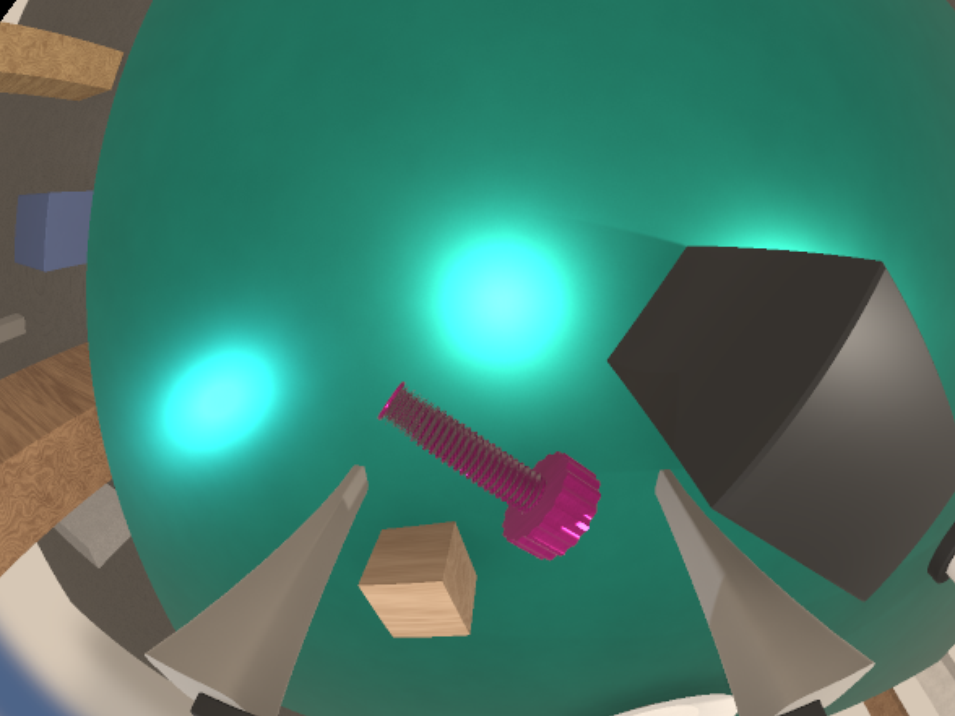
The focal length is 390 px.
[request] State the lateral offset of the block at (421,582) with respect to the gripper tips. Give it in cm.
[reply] 3.4 cm left to line up with the block at (421,582).
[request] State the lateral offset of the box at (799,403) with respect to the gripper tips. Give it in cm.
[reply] 4.6 cm right to line up with the box at (799,403).
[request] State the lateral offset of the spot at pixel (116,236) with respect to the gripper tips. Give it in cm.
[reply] 20.9 cm left to line up with the spot at pixel (116,236).
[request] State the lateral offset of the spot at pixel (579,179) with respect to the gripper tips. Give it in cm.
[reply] 2.3 cm right to line up with the spot at pixel (579,179).
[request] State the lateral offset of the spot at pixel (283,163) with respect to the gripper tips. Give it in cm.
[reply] 8.8 cm left to line up with the spot at pixel (283,163).
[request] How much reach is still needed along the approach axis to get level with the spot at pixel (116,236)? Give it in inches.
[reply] 1.4 in along the approach axis.
